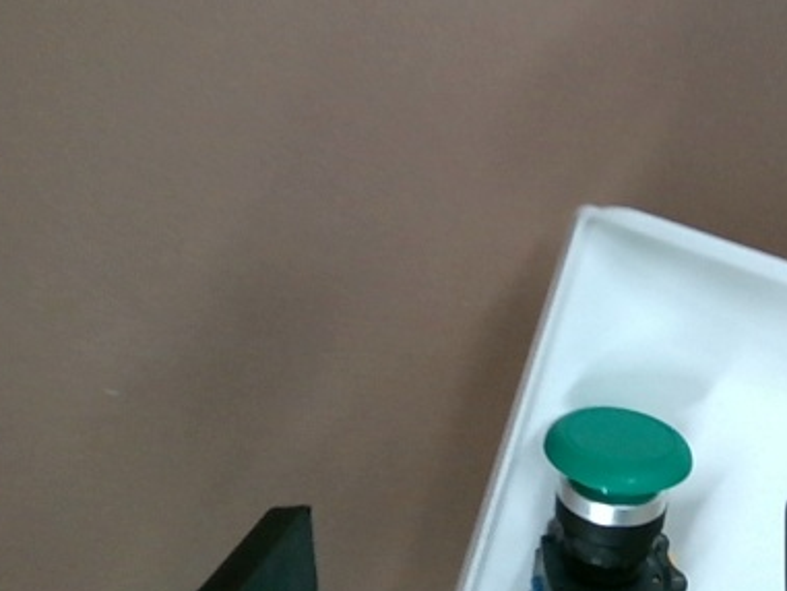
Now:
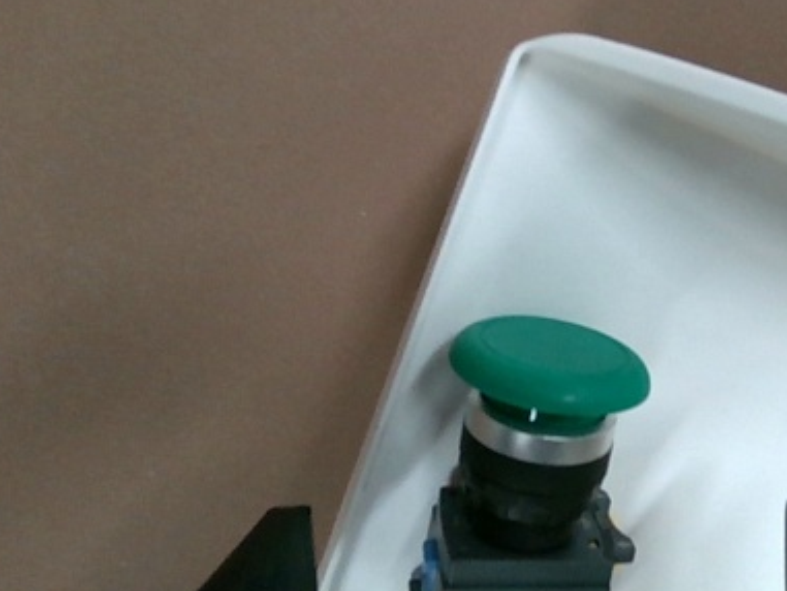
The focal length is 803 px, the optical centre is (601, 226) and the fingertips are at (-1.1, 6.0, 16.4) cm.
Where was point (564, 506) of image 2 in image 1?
[633, 554]
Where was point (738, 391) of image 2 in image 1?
[767, 454]
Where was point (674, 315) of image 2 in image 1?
[712, 401]
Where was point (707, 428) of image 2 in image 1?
[747, 480]
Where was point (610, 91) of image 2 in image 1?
[656, 242]
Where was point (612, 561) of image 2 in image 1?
out of view
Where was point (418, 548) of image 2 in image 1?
[527, 581]
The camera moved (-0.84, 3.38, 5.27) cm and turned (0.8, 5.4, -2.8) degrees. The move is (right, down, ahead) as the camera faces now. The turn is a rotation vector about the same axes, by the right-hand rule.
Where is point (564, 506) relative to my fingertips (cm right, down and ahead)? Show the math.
Same point in image 1: (633, 554)
Lens distortion: small
Without the rotation = (633, 554) rotated by (-0.8, -5.4, 2.8) degrees = (541, 567)
Parallax in y = 567 - 506 = 61 px
Pixels from centre = 567 - 226 = 341 px
Depth = (focal length × move down - pixels from centre × move ahead) / parallax = (803 × 3.38 - 341 × 5.27) / 61 = (2714.14 - 1797.07) / 61 = 917.07 / 61 = 15.0 cm
Right of the camera = (x - centre x) × depth / focal length = (564 - 601) × 15.0 / 803 = -0.7 cm
Down from the camera = (y - centre y) × depth / focal length = (506 - 226) × 15.0 / 803 = 5.2 cm
From the fingertips = (right, down, depth) - fingertips = (-0.7, 5.2, 15.0) - (-1.1, 6.0, 16.4) = (0.4, -0.8, -1.4) cm
Between the fingers? yes
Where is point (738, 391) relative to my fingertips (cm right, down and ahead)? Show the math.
Same point in image 1: (767, 454)
Lens distortion: small
Without the rotation = (767, 454) rotated by (-0.8, -5.4, 2.8) degrees = (678, 469)
Parallax in y = 469 - 391 = 78 px
Pixels from centre = 469 - 226 = 243 px
Depth = (focal length × move down - pixels from centre × move ahead) / parallax = (803 × 3.38 - 243 × 5.27) / 78 = (2714.14 - 1280.61) / 78 = 1433.53 / 78 = 18.4 cm
Right of the camera = (x - centre x) × depth / focal length = (738 - 601) × 18.4 / 803 = 3.1 cm
Down from the camera = (y - centre y) × depth / focal length = (391 - 226) × 18.4 / 803 = 3.8 cm
From the fingertips = (right, down, depth) - fingertips = (3.1, 3.8, 18.4) - (-1.1, 6.0, 16.4) = (4.2, -2.2, 2.0) cm
Between the fingers? no
